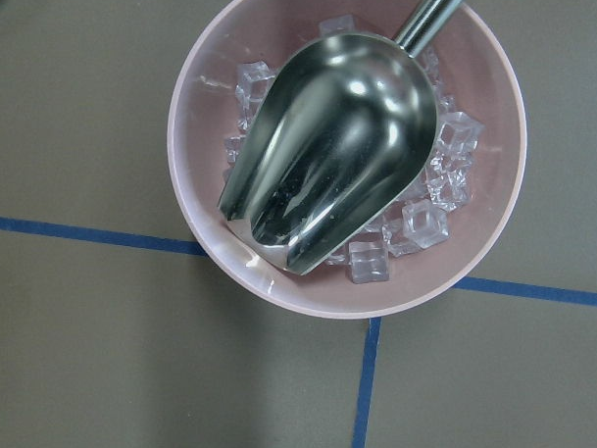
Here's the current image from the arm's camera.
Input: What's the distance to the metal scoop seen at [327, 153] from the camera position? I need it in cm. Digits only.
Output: 26.6
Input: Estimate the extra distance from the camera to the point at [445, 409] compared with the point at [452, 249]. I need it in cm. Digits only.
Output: 6.9
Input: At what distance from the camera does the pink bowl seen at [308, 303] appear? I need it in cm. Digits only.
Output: 26.5
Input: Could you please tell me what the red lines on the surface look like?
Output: The lines are actually blue.
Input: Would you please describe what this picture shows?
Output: A shiny metal scoop rests in a pale pink bowl of clear, ice-like cubes, set on a greyish surface marked with lines.
